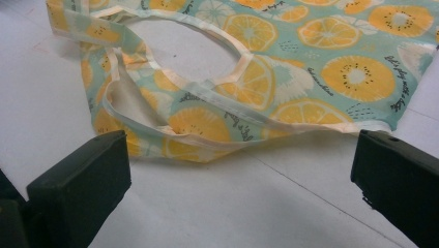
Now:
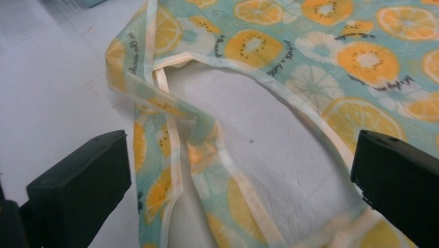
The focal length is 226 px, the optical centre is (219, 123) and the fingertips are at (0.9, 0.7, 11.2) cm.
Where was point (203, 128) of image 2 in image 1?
[131, 39]
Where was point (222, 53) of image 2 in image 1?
[147, 6]
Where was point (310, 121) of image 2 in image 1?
[214, 34]
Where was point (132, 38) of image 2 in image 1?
out of view
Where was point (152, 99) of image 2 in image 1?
[90, 28]
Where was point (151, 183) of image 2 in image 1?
[98, 89]
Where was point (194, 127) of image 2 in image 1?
[123, 36]
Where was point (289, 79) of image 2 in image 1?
[197, 11]
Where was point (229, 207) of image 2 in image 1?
[155, 81]
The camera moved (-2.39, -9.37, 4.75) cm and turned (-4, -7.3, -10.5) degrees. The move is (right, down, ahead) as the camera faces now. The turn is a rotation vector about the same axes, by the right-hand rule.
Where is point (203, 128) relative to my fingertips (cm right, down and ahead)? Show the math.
Match in image 1: (131, 39)
Lens distortion: small
With the camera's turn undone = (131, 39) rotated by (4, 7.3, 10.5) degrees = (178, 12)
Shift in y = 12 − 128 = -116 px
Pixels from centre = 12 − 123 = -111 px
Depth = (focal length × move down − pixels from centre × move ahead) ÷ shift = (226 × (-9.37) − (-111) × 4.75) ÷ (-116) = (-2117.62 − (-527.25)) ÷ (-116) = -1590.37 ÷ (-116) = 13.7 cm
Right of the camera = (x − centre x) × depth ÷ focal length = (203 − 219) × 13.7 ÷ 226 = -1.0 cm
Down from the camera = (y − centre y) × depth ÷ focal length = (128 − 123) × 13.7 ÷ 226 = 0.3 cm
From the fingertips = (right, down, depth) − fingertips = (-1.0, 0.3, 13.7) − (0.9, 0.7, 11.2) = (-1.9, -0.4, 2.5) cm
Between the fingers? no
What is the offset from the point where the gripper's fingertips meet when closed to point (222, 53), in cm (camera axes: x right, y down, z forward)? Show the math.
Match in image 1: (147, 6)
Lens distortion: small
With the camera's turn undone = (147, 6) rotated by (4, 7.3, 10.5) degrees = (199, -20)
Shift in y = -20 − 53 = -73 px
Pixels from centre = -20 − 123 = -143 px
Depth = (focal length × move down − pixels from centre × move ahead) ÷ shift = (226 × (-9.37) − (-143) × 4.75) ÷ (-73) = (-2117.62 − (-679.25)) ÷ (-73) = -1438.37 ÷ (-73) = 19.7 cm
Right of the camera = (x − centre x) × depth ÷ focal length = (222 − 219) × 19.7 ÷ 226 = 0.3 cm
Down from the camera = (y − centre y) × depth ÷ focal length = (53 − 123) × 19.7 ÷ 226 = -6.1 cm
From the fingertips = (right, down, depth) − fingertips = (0.3, -6.1, 19.7) − (0.9, 0.7, 11.2) = (-0.6, -6.8, 8.5) cm
Between the fingers? no
